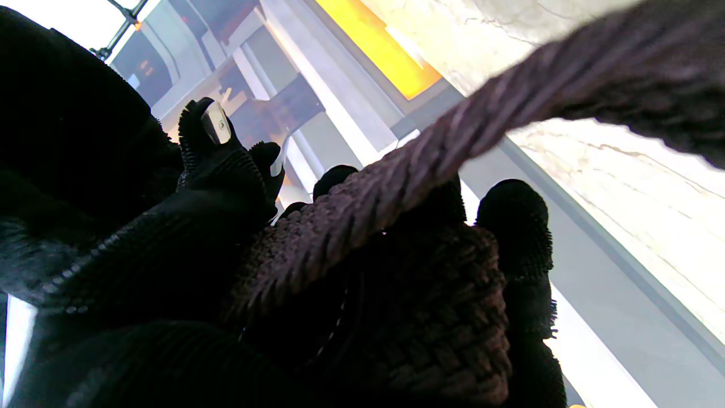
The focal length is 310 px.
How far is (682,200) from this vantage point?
20.6 centimetres

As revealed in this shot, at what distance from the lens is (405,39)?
517 mm

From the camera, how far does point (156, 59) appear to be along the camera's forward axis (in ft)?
2.664

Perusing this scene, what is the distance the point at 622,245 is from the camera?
34.1cm

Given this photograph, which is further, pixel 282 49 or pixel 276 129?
pixel 282 49

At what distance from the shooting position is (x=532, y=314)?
0.303 ft

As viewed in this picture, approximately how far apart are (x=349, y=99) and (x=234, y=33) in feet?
1.294

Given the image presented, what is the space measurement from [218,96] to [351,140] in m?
0.362

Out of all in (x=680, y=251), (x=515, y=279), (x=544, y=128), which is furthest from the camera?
(x=544, y=128)

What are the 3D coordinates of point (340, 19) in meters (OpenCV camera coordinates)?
(-0.027, -0.381, 0.604)

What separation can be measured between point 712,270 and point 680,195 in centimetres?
7.7

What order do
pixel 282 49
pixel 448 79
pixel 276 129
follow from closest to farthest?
pixel 448 79, pixel 276 129, pixel 282 49

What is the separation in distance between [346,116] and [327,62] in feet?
0.445

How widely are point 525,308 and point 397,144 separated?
1.345 feet

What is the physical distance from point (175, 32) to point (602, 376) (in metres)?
1.086

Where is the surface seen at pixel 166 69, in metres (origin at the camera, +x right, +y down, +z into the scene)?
(-0.481, -0.370, 0.786)

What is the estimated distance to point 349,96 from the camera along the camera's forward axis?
0.542 metres

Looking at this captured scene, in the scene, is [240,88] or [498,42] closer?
[498,42]

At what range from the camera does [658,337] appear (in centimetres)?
31.0

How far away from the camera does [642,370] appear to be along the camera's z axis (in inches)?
12.03

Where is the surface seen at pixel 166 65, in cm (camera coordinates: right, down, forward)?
(-48.3, -38.3, 79.0)

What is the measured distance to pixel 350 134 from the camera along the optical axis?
51.6 cm

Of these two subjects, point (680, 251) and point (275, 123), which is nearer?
point (680, 251)
